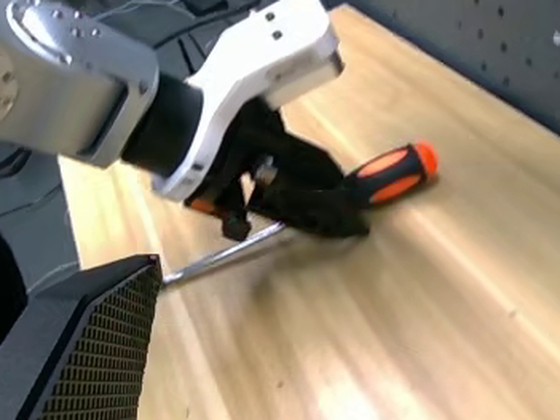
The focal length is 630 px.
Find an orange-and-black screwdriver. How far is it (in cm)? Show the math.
Pixel: (399, 171)
Edges: (353, 194), (434, 154)
Size in the image = √((434 - 353)² + (194 - 154)²) = 90 px
True size ≈ 5.4 cm
Depth = focal length · true size / size in the image = 630 · 5.4 / 90 = 37.8 cm
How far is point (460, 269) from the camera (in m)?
0.325
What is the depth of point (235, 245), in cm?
38.2
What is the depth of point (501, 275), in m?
0.314
